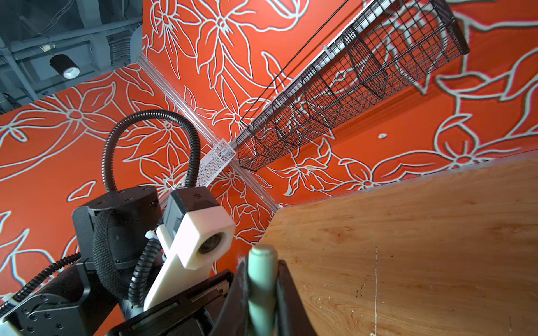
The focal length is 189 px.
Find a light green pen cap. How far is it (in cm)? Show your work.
Position in the image: (262, 270)
Opposite edges: (249, 290), (275, 291)
Span in the image = √((275 - 249)² + (291 - 290)²) = 26 px
True span ≈ 1.0 cm
Depth = focal length × true span / span in the image = 189 × 1.0 / 26 = 7.3 cm
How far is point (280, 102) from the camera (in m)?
0.59
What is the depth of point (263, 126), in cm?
70.3
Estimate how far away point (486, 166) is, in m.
0.41
